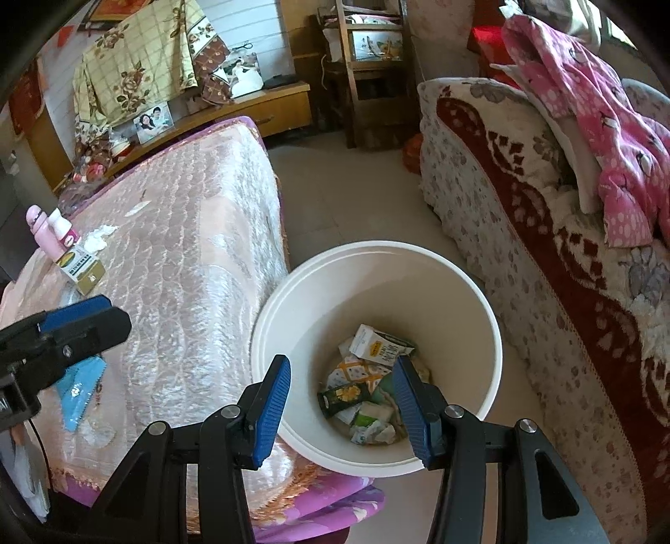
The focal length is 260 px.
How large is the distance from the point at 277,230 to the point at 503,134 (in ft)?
1.768

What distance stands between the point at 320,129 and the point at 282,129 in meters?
0.346

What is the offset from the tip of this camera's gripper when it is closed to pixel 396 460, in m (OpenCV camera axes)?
(0.053, 0.113, 0.068)

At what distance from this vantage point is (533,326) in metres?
0.420

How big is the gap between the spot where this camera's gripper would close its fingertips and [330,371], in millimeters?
334

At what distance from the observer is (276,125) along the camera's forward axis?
1177 millimetres

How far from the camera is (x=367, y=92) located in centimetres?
102.0

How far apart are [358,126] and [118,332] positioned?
1.331 m

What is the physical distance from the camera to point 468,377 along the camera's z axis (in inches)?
10.53

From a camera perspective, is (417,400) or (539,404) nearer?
(417,400)

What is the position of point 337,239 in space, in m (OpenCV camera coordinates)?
(0.000, -0.195, 0.865)

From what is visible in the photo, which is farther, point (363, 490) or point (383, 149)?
point (383, 149)

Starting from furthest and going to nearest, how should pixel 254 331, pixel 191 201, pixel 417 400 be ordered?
1. pixel 191 201
2. pixel 254 331
3. pixel 417 400

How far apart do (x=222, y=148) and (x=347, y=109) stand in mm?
988

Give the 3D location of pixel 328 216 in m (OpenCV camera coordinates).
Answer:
(-0.031, -0.301, 0.943)

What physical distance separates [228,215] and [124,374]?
0.213 m

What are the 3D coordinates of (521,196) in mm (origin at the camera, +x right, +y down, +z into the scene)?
(328, -180, 349)

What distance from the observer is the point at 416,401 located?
80 millimetres

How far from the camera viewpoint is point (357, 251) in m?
0.318

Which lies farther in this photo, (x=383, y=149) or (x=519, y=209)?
(x=383, y=149)

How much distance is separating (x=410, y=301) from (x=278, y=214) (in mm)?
410

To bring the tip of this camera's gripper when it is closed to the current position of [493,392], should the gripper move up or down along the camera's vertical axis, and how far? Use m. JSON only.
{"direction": "down", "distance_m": 0.053}

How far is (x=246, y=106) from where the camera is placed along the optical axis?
1.027 meters

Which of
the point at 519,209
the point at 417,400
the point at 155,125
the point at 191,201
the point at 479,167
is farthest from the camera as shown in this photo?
the point at 155,125

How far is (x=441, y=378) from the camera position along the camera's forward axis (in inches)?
15.13

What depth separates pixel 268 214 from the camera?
1.700 feet

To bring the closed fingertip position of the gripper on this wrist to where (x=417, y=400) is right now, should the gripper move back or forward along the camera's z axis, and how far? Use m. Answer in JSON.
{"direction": "back", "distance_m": 0.049}
